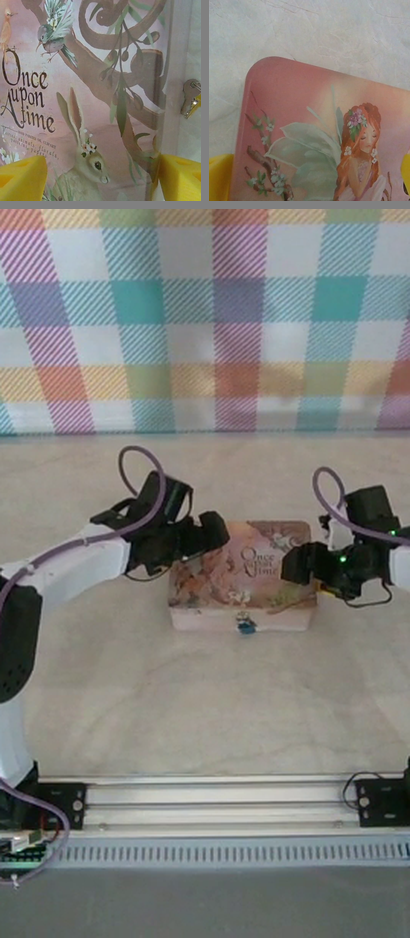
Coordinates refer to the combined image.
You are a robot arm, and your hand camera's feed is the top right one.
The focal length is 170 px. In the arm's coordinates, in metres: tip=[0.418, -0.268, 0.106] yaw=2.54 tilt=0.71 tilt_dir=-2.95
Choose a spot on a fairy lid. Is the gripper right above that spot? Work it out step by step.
Fairy lid: at (312, 125)
Where the gripper would land: (319, 163)
Offset right in the picture ≈ -0.005 m
Offset up in the picture ≈ 0.021 m
Picture right, in the arm's axes = (cos(yaw), sin(yaw)) = (cos(2.54), sin(2.54)) = (-0.824, 0.566)
Picture up, in the arm's axes = (-sin(yaw), cos(yaw)) = (-0.566, -0.824)
Move = offset right × picture right + offset up × picture up = -0.005 × (-0.824, 0.566) + 0.021 × (-0.566, -0.824) = (-0.008, -0.020) m
Goal = tip + move = (0.418, -0.268) + (-0.008, -0.020) = (0.410, -0.288) m
Distance to move = √((-0.008)² + (-0.020)²) = 0.022 m
Lined up (within 0.02 m)? 0.022 ≥ 0.02, so no
